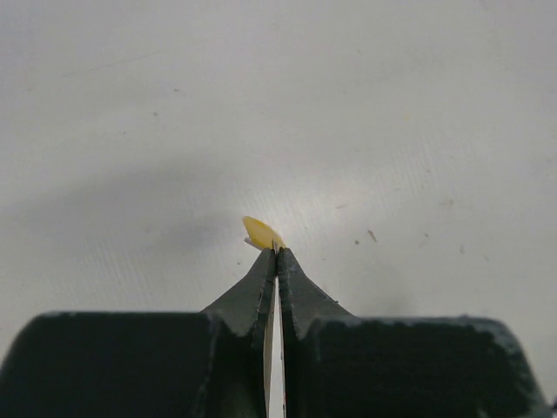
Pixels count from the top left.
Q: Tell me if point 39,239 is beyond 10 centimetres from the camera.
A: yes
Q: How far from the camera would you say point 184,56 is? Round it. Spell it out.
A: twenty-nine centimetres
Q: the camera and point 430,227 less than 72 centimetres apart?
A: yes
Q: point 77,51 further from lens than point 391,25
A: no
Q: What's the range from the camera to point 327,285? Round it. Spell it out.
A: thirty-one centimetres
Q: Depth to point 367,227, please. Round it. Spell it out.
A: thirty-two centimetres
